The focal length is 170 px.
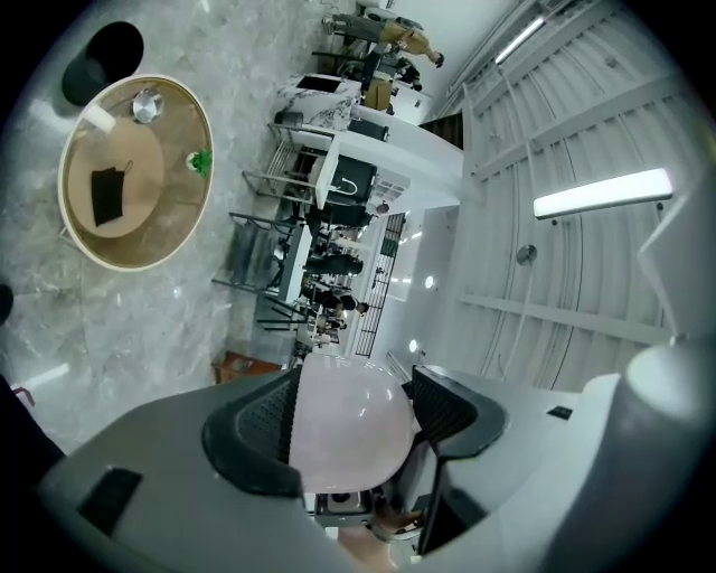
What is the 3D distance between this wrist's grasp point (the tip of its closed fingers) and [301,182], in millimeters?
1683

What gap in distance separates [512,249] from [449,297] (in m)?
1.024

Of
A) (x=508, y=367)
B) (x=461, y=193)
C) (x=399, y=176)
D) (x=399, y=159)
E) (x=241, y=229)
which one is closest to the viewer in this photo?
(x=508, y=367)

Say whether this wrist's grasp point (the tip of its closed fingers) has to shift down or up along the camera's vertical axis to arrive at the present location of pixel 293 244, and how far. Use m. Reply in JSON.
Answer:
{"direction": "up", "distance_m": 0.425}

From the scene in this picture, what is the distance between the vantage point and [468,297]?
74.16 inches

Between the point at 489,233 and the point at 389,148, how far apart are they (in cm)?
173.9

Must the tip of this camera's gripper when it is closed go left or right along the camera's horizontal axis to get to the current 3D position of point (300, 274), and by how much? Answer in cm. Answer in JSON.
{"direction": "left", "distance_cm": 62.8}

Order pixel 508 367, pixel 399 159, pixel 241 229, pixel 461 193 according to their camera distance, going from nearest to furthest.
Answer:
pixel 508 367 < pixel 241 229 < pixel 399 159 < pixel 461 193

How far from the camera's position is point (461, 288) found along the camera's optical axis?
2088mm

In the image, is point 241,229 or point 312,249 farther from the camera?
point 312,249

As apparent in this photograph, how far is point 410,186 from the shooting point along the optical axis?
11.132 feet

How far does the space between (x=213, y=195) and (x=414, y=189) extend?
3.853 meters

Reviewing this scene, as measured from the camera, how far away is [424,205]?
431.7 cm

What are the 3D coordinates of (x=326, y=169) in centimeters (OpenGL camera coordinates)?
(-31.8, 113.5, -144.2)

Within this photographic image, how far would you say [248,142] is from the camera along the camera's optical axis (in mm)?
1145

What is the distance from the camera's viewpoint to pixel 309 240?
1751mm

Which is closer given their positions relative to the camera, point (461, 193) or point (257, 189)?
point (257, 189)

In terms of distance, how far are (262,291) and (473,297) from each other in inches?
90.97

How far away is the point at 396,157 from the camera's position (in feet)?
5.935

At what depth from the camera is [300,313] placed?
2183 mm

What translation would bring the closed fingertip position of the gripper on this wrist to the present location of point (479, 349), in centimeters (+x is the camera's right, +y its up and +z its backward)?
(145.4, -72.1, -162.2)

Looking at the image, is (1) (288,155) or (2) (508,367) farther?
(1) (288,155)

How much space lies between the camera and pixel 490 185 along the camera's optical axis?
6.378ft

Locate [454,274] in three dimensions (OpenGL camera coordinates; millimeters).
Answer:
(1336, 158, -2173)

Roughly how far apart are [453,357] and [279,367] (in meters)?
2.316

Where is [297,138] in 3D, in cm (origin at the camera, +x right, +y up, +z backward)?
(-77.9, 186.9, -166.2)

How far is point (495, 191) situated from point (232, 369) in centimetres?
405.0
